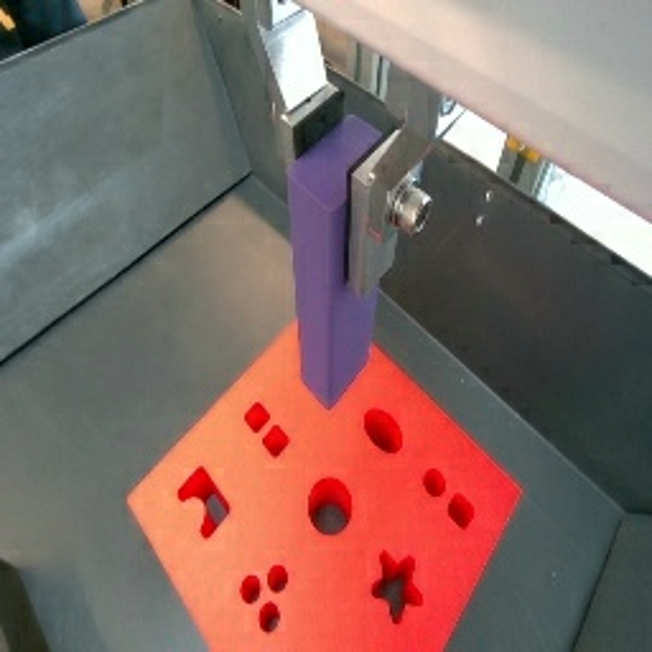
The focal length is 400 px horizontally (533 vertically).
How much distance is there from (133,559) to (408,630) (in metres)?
0.24

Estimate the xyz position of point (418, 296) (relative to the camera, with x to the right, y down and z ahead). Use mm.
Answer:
(113, -25, 449)

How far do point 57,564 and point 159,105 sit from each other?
1.321ft

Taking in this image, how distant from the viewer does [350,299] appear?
0.16 metres

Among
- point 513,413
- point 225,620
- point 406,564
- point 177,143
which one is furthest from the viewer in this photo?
point 177,143

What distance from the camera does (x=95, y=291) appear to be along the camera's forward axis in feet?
1.60

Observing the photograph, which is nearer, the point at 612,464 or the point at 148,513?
the point at 148,513

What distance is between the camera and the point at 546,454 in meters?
0.39

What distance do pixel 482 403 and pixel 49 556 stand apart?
427mm

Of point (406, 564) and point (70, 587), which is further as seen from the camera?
point (70, 587)

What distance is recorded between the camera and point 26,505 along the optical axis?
36.9 centimetres

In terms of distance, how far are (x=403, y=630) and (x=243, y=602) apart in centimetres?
11.6

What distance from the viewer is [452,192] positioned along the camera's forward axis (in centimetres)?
36.4

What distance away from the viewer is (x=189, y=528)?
1.022 ft

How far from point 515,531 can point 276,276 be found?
1.080 ft

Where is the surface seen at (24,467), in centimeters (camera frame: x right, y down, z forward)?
(-28.9, 10.4, 38.6)

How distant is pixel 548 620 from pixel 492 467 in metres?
0.10

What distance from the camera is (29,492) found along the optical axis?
375 millimetres

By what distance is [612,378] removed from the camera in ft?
1.07

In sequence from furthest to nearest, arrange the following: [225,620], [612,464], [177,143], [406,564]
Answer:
[177,143] → [612,464] → [406,564] → [225,620]

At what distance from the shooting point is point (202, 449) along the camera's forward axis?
34.2 centimetres

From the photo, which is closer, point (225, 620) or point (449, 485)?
point (225, 620)

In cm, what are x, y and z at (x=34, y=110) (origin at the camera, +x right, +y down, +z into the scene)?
(-31.0, -17.6, 42.9)
